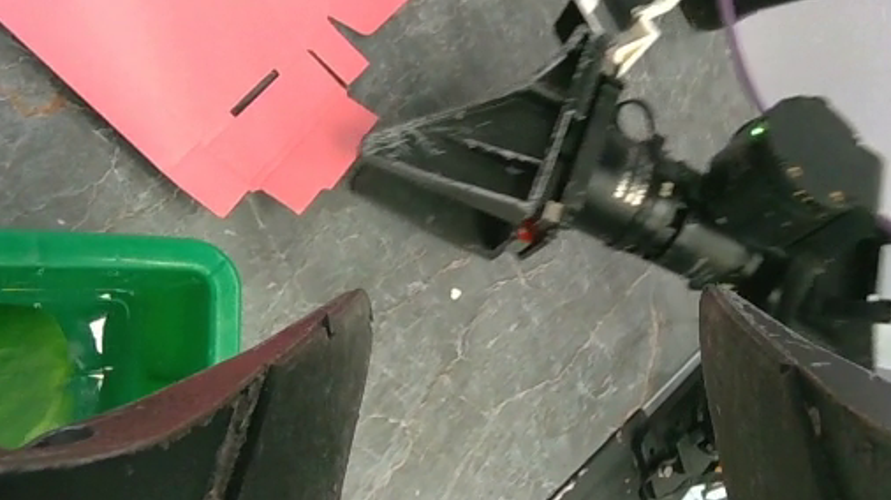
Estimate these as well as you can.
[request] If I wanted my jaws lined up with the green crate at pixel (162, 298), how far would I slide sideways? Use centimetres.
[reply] Left: 14cm
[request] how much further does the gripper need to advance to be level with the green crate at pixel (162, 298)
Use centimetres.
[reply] 6cm
